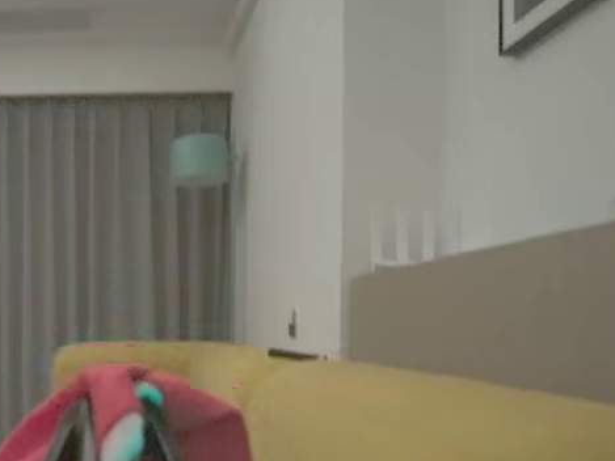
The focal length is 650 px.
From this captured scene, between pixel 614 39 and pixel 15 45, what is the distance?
121.96 inches

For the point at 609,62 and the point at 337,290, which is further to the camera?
the point at 337,290

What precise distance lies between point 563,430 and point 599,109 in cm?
94.0

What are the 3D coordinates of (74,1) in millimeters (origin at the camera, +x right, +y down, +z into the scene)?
(-1130, -1134, 3256)

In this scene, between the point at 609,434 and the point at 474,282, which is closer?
the point at 609,434

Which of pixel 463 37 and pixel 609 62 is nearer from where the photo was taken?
pixel 609 62

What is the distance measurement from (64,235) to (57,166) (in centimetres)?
38.8

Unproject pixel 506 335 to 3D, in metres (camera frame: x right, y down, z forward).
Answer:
(0.306, 0.173, 1.144)

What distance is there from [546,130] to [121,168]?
2.58 meters

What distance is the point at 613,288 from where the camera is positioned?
93.6 centimetres

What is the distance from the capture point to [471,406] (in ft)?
2.49

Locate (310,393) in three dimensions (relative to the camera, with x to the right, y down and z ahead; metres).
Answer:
(0.010, 0.282, 1.154)

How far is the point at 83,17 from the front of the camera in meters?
3.42

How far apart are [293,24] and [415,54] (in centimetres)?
68.1

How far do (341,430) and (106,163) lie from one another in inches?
120.14

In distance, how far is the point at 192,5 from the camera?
3457mm

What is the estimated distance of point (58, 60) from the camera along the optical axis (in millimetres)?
3612

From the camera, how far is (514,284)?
114.1cm

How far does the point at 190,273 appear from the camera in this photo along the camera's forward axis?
12.079 ft

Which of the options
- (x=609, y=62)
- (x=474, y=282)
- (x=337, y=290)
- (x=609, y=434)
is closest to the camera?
(x=609, y=434)

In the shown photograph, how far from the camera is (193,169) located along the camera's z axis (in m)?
3.20

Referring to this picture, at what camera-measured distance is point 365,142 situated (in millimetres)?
1946

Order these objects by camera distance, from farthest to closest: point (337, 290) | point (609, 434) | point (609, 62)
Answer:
point (337, 290)
point (609, 62)
point (609, 434)
